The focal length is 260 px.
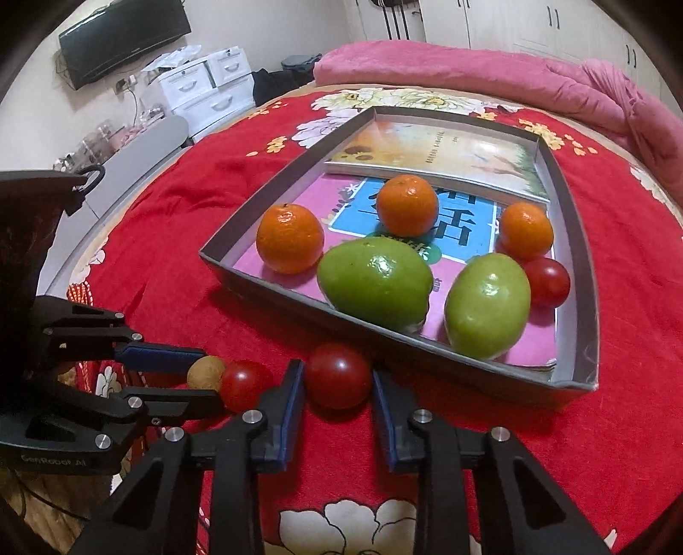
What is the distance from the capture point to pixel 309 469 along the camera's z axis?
103 mm

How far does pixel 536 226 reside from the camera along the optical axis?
119 millimetres

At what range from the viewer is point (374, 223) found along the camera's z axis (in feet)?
0.584

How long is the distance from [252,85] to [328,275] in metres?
1.671

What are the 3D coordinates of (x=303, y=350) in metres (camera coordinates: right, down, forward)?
(-0.019, 0.028, 0.137)

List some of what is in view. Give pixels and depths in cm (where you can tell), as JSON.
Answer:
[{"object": "grey tray", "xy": [273, 290], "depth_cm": 12.0}, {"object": "wall television", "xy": [124, 38]}, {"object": "pink quilt", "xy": [490, 72]}]

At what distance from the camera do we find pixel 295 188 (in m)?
0.212

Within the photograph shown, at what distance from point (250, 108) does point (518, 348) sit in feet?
5.499

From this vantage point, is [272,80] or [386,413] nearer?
[386,413]

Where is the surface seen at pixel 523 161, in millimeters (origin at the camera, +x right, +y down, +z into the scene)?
(192, -143, 195)

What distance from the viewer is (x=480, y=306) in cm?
9.2

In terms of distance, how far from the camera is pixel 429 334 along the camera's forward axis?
4.88 inches

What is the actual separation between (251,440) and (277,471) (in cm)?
1.3

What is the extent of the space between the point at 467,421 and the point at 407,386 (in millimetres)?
35

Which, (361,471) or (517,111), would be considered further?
(517,111)

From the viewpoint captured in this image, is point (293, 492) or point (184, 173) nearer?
point (293, 492)

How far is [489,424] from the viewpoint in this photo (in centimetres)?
9.6

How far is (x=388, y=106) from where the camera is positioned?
27.4 centimetres
